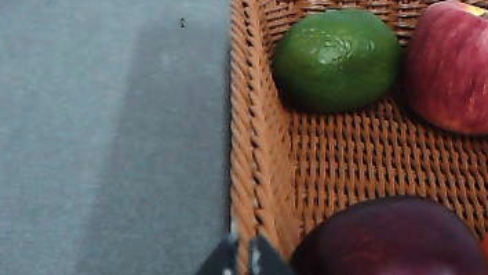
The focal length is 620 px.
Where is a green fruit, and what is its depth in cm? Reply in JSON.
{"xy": [337, 58], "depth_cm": 33.4}
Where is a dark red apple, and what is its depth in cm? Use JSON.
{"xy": [394, 266], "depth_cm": 19.5}
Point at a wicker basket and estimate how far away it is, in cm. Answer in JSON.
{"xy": [301, 165], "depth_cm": 32.3}
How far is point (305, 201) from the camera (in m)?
0.300
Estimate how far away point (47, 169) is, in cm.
31.4
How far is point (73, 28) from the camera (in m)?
0.443
